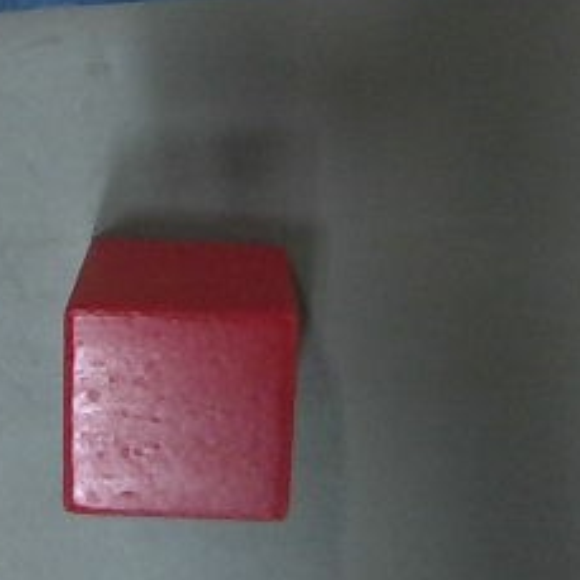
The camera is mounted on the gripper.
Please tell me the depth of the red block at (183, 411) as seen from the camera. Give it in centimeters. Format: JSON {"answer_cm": 24.2}
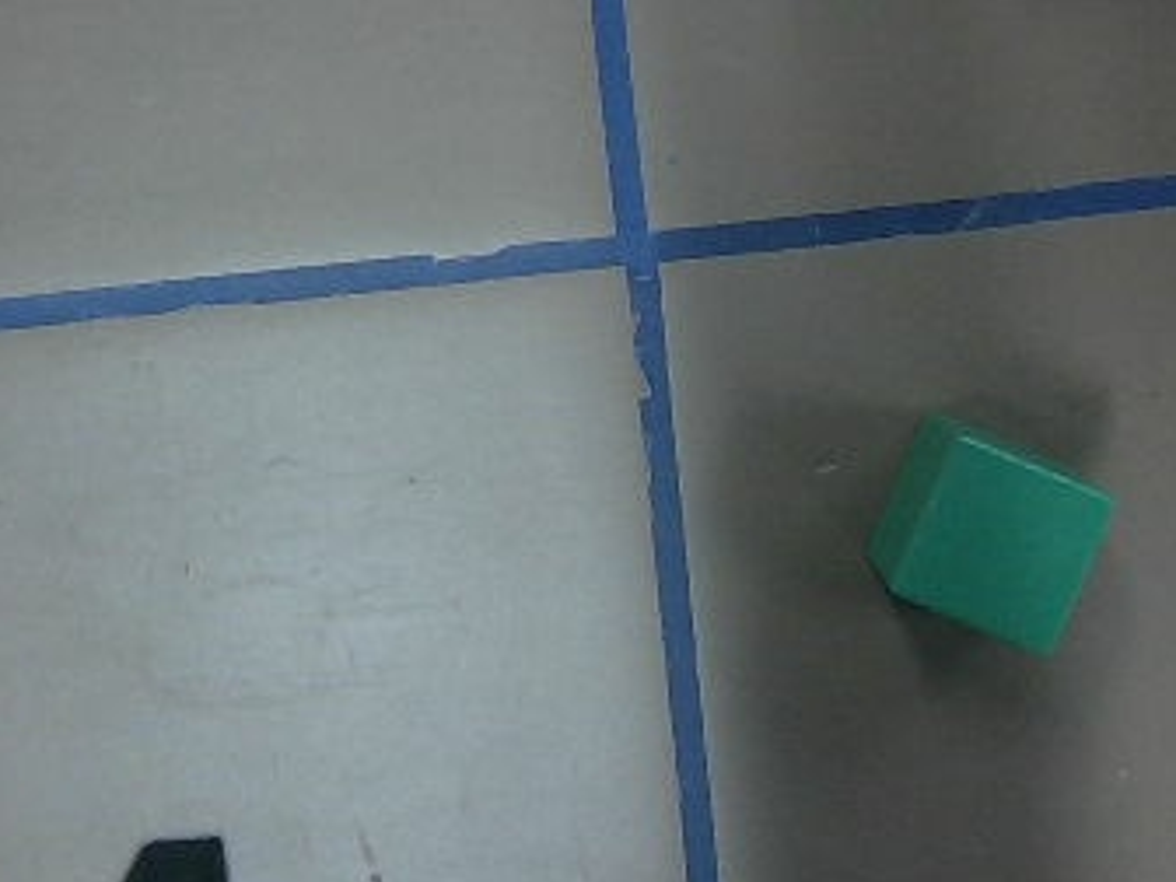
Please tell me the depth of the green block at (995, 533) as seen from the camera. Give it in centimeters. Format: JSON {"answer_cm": 46.0}
